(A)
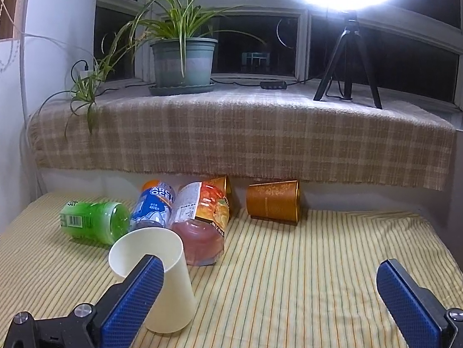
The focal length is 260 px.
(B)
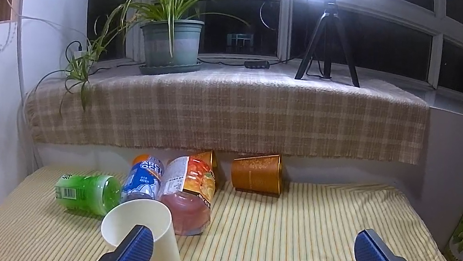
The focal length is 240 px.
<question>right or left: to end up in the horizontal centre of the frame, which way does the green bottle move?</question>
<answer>right</answer>
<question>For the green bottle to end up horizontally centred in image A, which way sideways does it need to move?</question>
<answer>right</answer>
